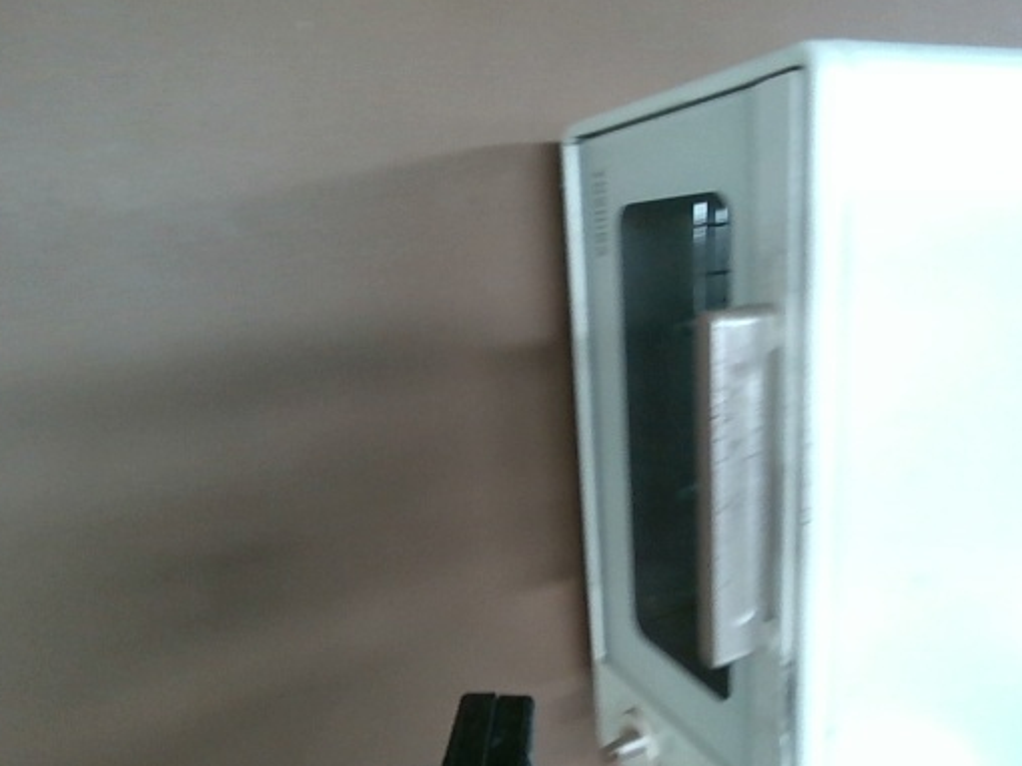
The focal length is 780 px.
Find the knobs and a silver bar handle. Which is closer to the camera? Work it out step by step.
Knobs: pixel (624, 746), depth ≈ 41.8 cm
Silver bar handle: pixel (736, 484), depth ≈ 27.8 cm
Depths: 27.8 < 41.8
Closer to the camera: silver bar handle
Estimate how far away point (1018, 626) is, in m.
0.345
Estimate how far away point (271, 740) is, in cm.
41.9
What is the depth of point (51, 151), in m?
0.322
